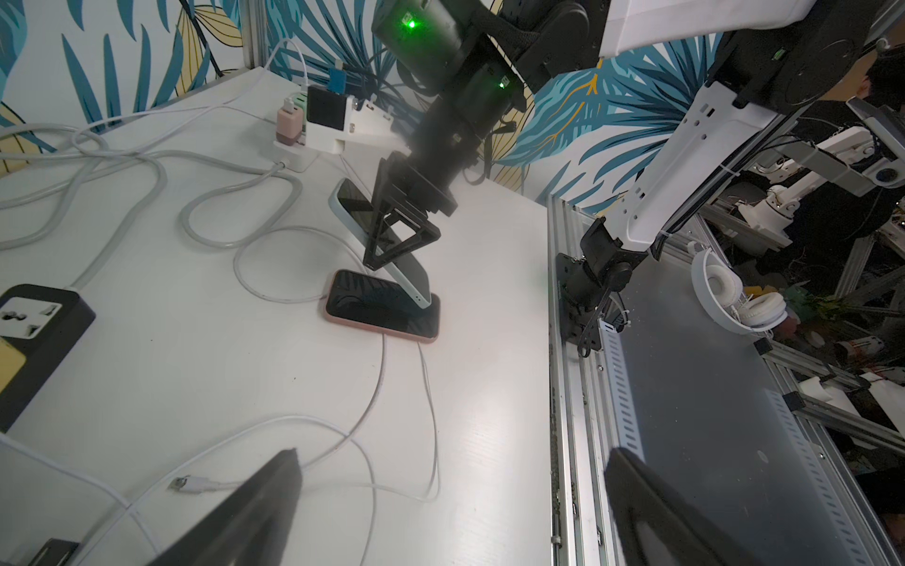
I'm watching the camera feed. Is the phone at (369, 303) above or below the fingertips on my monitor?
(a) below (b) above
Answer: (b) above
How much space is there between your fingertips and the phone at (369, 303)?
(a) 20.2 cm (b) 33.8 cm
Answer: (b) 33.8 cm
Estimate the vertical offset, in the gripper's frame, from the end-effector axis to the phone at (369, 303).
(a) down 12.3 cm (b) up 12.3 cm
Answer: (a) down 12.3 cm
